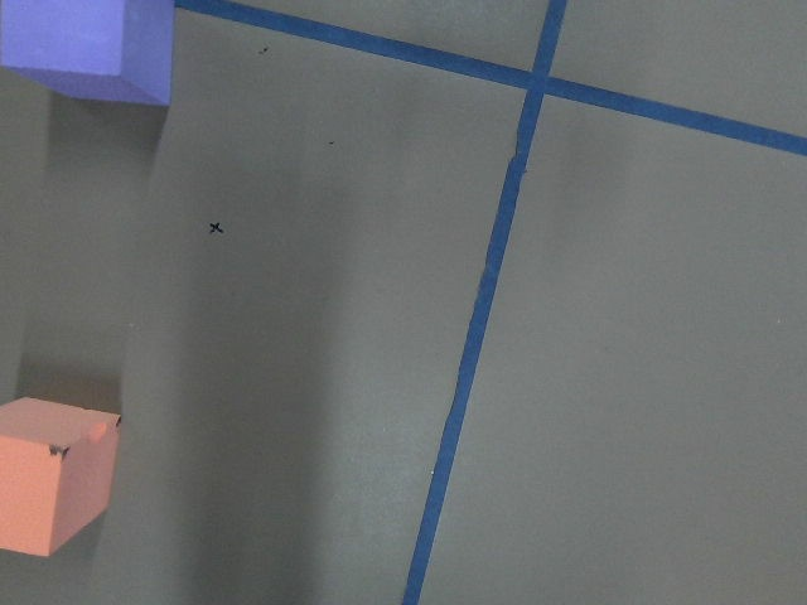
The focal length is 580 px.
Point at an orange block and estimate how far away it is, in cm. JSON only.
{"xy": [57, 448], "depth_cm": 29.7}
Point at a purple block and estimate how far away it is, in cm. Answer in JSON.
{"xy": [91, 49], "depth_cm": 27.9}
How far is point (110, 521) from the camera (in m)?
0.36
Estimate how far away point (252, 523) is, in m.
0.36
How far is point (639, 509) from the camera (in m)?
0.36
